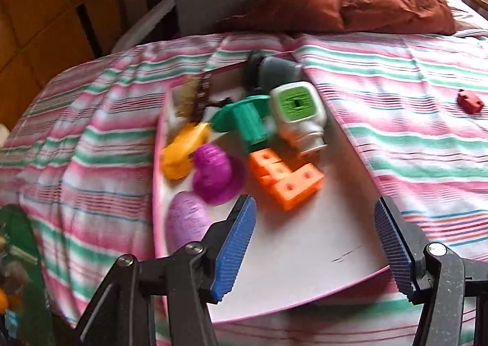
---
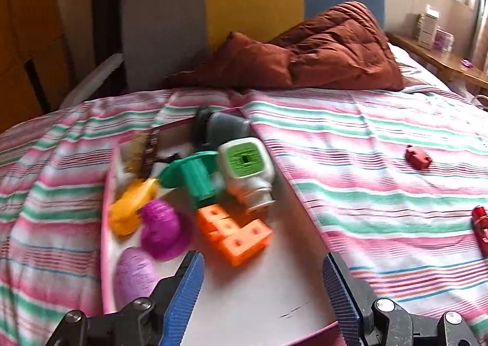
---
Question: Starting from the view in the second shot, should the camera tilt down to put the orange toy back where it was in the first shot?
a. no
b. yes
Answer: b. yes

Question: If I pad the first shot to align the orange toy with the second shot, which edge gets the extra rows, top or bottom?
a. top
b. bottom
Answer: a. top

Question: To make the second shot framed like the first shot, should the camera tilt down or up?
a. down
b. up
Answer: a. down

